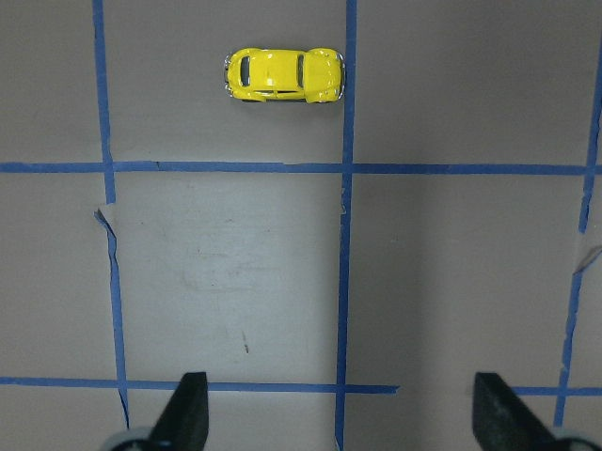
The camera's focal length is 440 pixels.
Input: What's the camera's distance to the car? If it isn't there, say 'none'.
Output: 0.394 m.
